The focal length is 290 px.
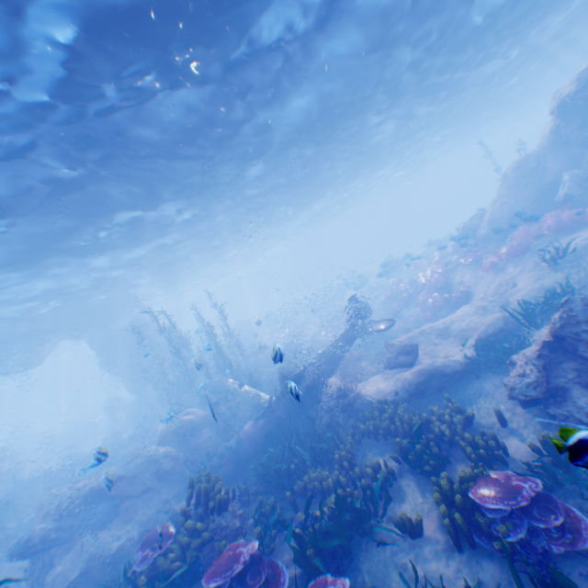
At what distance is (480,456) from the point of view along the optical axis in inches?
258

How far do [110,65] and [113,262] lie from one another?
54.2 feet

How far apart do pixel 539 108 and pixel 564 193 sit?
46.3 metres

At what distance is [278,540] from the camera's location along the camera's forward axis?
7.00m

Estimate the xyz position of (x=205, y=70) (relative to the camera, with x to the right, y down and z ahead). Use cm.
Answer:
(-278, -702, 923)

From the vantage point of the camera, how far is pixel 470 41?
15516mm

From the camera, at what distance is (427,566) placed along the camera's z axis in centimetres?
517

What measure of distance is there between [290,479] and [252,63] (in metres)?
13.3

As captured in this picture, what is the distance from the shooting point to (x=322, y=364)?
13656 mm

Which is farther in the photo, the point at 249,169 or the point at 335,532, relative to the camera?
the point at 249,169

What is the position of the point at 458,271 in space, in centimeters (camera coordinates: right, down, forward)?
(1133, -155, 2020)

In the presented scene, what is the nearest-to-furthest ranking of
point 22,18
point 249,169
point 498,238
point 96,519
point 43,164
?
point 22,18
point 43,164
point 96,519
point 249,169
point 498,238

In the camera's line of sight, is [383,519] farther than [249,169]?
No

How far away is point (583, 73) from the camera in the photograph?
1387 cm

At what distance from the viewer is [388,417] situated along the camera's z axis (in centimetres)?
914

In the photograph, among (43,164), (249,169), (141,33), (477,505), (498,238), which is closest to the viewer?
(477,505)

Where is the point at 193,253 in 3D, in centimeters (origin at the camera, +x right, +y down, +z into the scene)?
(-1015, -413, 2967)

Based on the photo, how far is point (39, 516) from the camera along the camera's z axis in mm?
12195

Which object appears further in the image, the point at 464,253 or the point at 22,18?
the point at 464,253

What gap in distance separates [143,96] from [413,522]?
517 inches

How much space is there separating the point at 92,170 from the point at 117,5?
6201 mm

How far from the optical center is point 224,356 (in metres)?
19.1

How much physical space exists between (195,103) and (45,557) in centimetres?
1717
